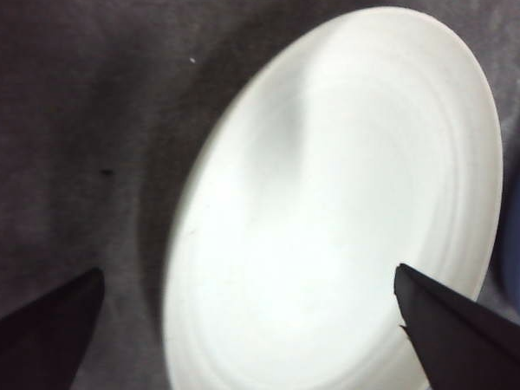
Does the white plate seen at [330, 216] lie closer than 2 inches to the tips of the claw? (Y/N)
N
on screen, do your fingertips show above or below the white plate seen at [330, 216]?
below
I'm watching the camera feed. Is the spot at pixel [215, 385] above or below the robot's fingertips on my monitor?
below
